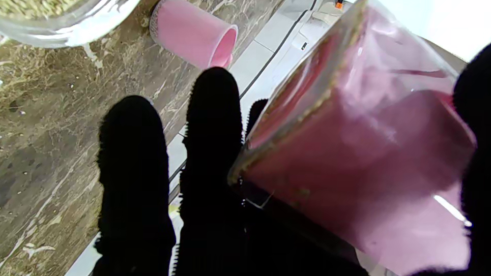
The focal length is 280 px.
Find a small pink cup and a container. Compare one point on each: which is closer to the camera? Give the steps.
Small pink cup: at (192, 37), depth ≈ 28.4 cm
Container: at (364, 166), depth ≈ 6.9 cm
Compare the depths: 6.9 < 28.4
Closer to the camera: container
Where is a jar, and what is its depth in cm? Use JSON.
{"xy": [54, 4], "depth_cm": 18.6}
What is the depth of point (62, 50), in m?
0.212
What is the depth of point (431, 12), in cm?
102.5
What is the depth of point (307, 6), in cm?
109.8
